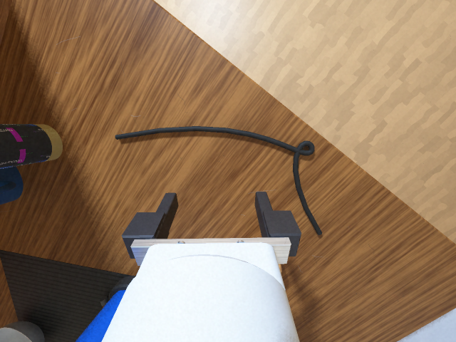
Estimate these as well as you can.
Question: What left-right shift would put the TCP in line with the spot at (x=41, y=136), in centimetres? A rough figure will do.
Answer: 24 centimetres to the left.

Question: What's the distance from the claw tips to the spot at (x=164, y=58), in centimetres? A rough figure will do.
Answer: 19 centimetres.

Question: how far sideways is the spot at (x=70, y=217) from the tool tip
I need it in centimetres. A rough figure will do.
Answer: 25 centimetres to the left.

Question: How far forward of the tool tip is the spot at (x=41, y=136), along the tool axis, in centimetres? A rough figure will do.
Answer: 12 centimetres.

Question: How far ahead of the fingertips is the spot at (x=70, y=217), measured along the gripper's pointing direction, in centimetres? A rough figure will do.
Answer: 11 centimetres.

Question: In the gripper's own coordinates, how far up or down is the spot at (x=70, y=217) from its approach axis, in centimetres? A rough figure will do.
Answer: 12 centimetres down.

